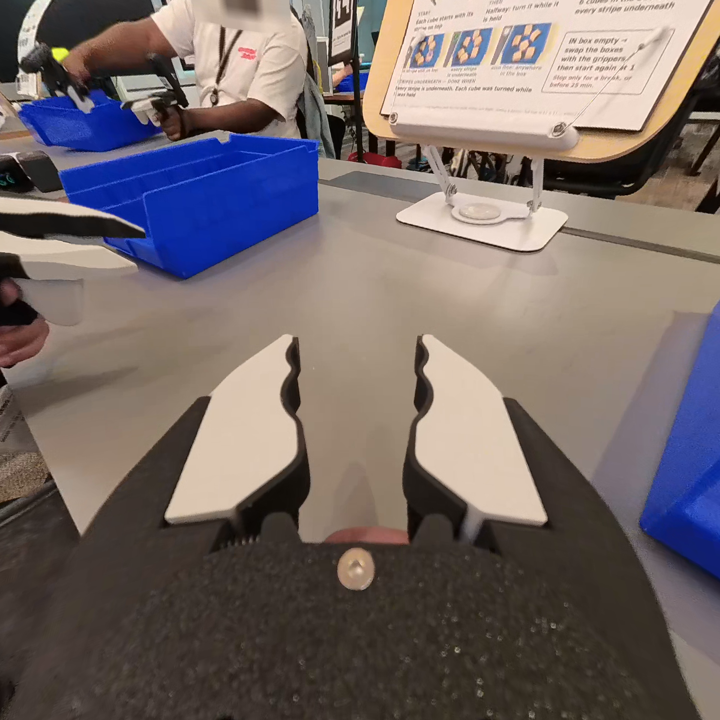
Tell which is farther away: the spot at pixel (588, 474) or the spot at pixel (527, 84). I think the spot at pixel (527, 84).
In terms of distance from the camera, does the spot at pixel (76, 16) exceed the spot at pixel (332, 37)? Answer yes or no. Yes
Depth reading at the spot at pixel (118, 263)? Approximately 8 in.
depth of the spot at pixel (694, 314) About 11 in.
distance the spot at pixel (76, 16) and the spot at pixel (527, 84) It's about 162 in.
